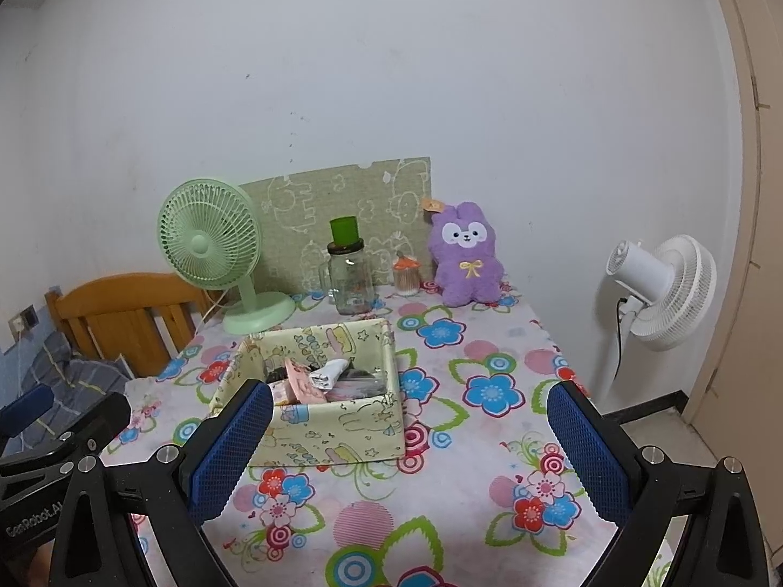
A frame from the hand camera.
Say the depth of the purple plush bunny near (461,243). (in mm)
about 638 millimetres
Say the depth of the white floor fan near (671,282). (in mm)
about 578 millimetres
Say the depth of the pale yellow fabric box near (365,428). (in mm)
about 297 millimetres
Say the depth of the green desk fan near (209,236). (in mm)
about 491 millimetres
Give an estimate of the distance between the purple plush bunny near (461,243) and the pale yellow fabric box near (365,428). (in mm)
about 431 millimetres
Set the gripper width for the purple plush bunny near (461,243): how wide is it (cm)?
about 11.9 centimetres
